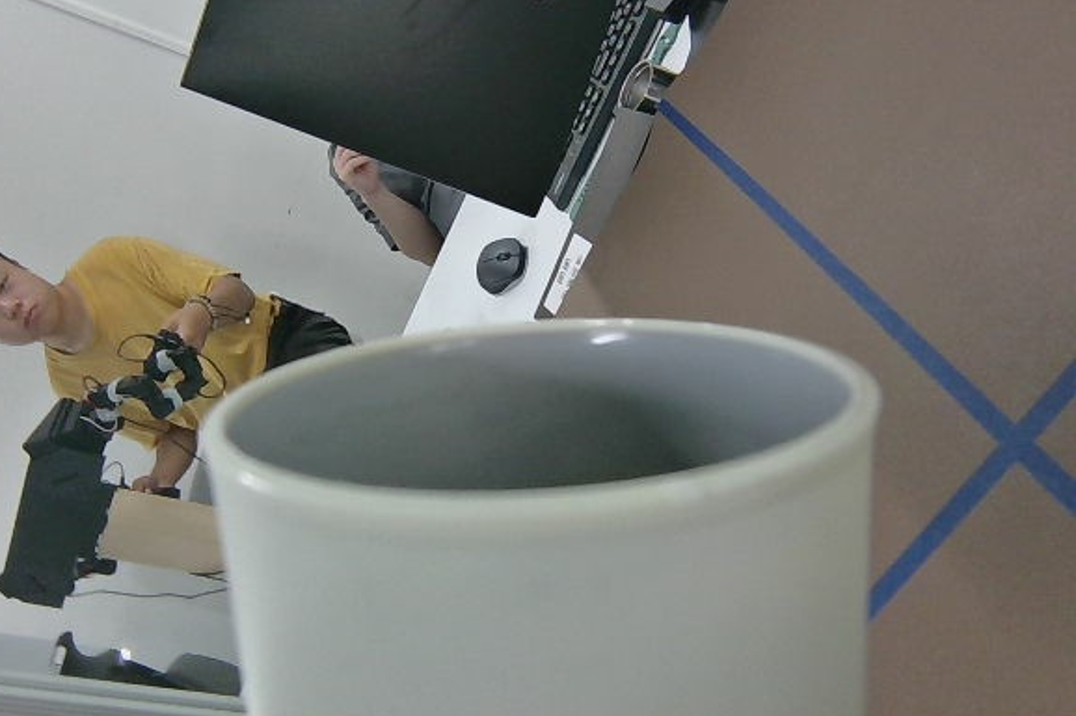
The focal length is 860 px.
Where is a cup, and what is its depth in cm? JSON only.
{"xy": [568, 545], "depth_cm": 7.9}
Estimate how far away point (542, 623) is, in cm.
8.1
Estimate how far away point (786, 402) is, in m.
0.128
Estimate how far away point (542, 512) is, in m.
0.079
